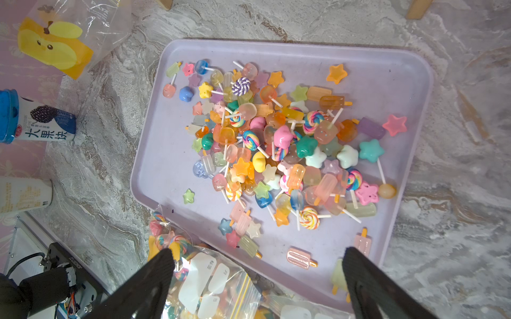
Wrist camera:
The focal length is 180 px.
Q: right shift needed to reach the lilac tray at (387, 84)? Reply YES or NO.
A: YES
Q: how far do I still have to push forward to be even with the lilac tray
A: 145 mm
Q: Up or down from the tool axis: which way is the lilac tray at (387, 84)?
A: up
